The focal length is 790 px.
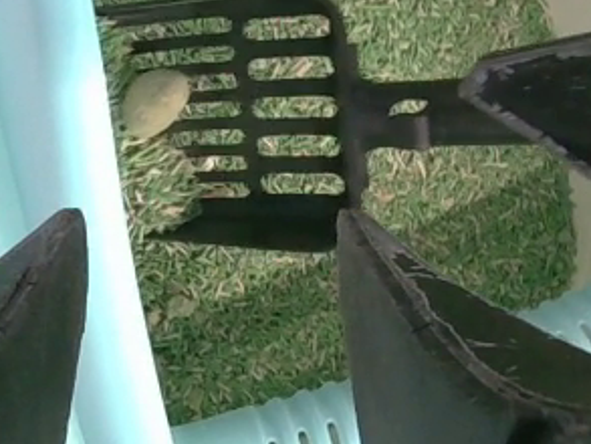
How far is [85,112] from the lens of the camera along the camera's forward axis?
0.699 ft

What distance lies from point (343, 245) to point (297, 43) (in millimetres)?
152

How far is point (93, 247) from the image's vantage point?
23.4 centimetres

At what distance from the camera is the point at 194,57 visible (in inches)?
11.77

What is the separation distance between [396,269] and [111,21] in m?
0.22

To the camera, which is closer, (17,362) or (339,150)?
(17,362)

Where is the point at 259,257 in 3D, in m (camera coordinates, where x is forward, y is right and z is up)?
(0.378, -0.018, -0.016)

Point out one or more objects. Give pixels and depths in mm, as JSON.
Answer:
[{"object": "scoop", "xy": [247, 112], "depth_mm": 296}]

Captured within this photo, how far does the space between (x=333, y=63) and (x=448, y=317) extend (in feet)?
0.63

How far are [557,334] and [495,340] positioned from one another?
30.3 cm

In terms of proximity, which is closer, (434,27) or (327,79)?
(327,79)

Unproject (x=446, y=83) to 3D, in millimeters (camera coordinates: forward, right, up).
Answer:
(264, 50, 46)

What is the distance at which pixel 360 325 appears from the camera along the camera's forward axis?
0.426 feet

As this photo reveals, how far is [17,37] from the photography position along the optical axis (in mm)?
223

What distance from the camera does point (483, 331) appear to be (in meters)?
0.09

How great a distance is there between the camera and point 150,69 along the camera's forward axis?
0.30 m

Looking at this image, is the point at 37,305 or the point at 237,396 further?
the point at 237,396

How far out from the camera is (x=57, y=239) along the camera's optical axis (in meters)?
0.12
